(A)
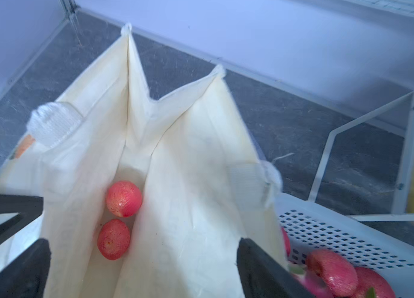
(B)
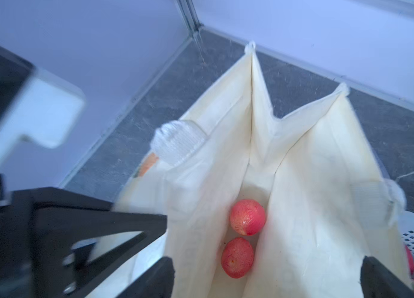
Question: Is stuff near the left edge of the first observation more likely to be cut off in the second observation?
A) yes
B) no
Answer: B

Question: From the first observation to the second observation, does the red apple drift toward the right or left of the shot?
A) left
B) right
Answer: B

